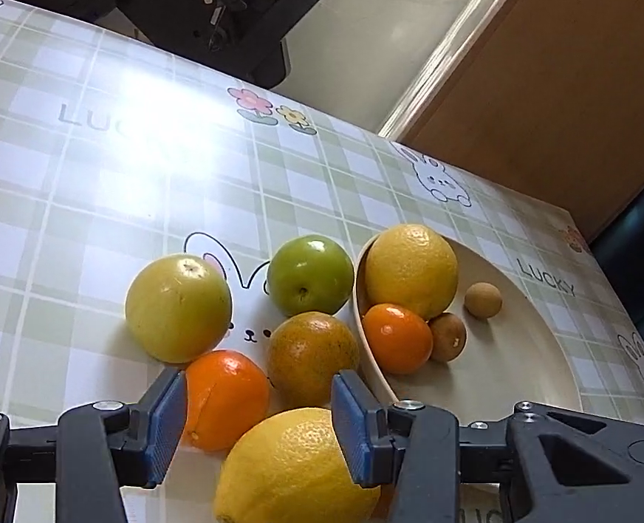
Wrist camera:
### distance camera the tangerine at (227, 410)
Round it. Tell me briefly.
0.20 metres.

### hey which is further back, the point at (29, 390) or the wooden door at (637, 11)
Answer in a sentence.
The wooden door at (637, 11) is the farther one.

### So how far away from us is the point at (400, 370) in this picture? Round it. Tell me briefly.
Approximately 0.28 metres.

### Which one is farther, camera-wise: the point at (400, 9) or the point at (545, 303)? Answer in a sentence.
The point at (400, 9), it's more distant.

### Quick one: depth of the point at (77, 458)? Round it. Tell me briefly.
Around 0.08 metres.

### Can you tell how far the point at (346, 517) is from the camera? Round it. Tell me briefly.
About 0.18 metres.

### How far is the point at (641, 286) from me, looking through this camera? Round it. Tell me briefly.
About 0.67 metres from the camera.

